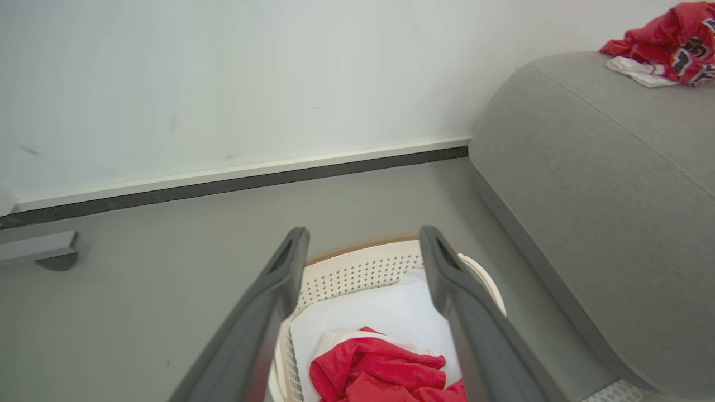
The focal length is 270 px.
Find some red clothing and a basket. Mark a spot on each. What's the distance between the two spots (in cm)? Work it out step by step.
Red clothing: pixel (368, 370), depth ≈ 35.2 cm
Basket: pixel (366, 266), depth ≈ 45.6 cm
Difference across the image ≈ 11.7 cm
Depth difference = 45.6 - 35.2 = 10.4 cm
Straight-line distance = √(difference across the image² + depth difference²) = √(11.7² + 10.4²) = 15.7 cm
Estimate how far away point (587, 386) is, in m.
0.433
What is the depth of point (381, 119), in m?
0.650
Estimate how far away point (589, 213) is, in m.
0.386
